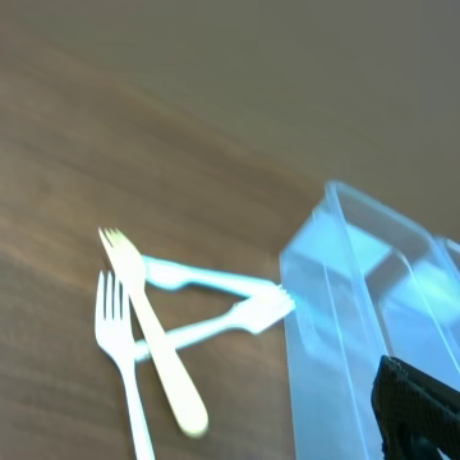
Does moving the white plastic utensil at pixel (185, 403) leftward, as the camera sees it, eat into the gap between it and the white fork at pixel (113, 311)?
Yes
To make space for a caption beside the white fork at pixel (113, 311), away from the white plastic utensil at pixel (185, 403), should the image be padded on the right or left edge?
Left
